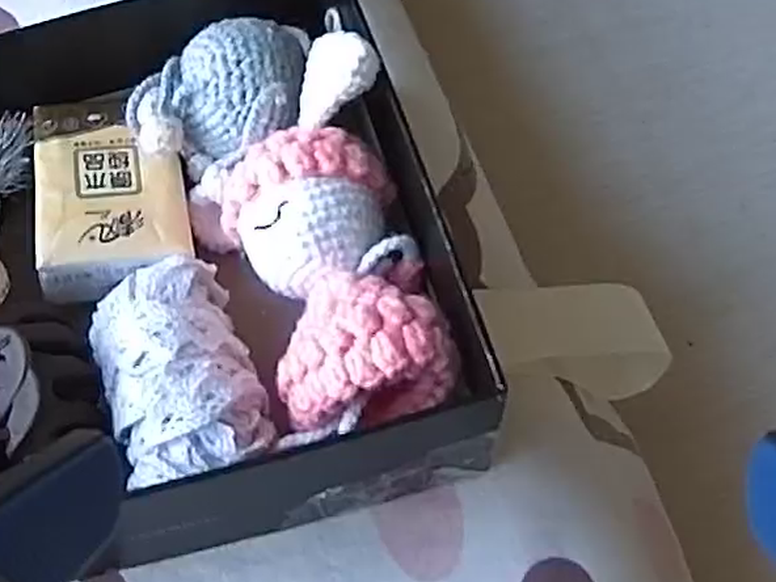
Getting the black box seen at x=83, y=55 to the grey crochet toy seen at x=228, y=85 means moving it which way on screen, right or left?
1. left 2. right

2. right

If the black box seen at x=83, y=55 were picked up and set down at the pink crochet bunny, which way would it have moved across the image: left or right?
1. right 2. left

1. right

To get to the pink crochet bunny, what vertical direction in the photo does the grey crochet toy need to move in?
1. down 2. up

1. down

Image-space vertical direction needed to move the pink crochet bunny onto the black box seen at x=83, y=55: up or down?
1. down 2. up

2. up

